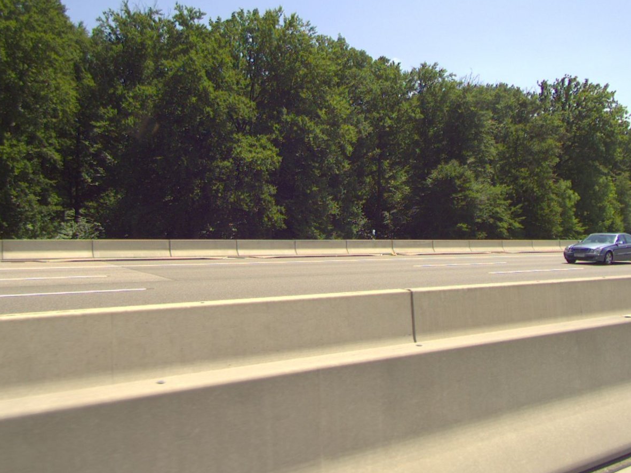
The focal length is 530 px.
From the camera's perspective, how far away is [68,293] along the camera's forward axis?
417 inches

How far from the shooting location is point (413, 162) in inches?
2910

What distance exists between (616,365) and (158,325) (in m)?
3.38

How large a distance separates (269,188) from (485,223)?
33894 millimetres

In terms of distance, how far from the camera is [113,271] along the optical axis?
15.6 metres

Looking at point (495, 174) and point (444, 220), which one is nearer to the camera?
point (444, 220)

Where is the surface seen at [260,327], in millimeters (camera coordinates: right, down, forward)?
(-468, 720, 4351)

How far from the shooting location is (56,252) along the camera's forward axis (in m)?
20.8

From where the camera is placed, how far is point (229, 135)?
4542cm

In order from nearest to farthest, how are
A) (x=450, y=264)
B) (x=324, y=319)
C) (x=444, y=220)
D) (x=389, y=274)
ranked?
(x=324, y=319) → (x=389, y=274) → (x=450, y=264) → (x=444, y=220)

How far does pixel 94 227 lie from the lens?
163 ft

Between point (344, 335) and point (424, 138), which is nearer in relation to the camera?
point (344, 335)

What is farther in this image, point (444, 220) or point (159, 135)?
point (444, 220)

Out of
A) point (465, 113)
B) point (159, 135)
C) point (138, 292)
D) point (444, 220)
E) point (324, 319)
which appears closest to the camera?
point (324, 319)

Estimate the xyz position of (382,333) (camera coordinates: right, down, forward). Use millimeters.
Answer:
(622, 883, 5150)

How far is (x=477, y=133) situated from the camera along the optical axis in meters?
72.8

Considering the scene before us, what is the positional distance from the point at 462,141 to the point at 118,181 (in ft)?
155

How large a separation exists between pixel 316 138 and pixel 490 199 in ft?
99.0

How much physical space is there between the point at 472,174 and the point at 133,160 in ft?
150

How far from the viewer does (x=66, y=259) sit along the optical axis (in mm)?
20413

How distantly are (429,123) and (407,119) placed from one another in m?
3.39

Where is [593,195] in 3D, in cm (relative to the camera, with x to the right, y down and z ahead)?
(4134, -601, 8386)

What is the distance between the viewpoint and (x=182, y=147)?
48.5 m
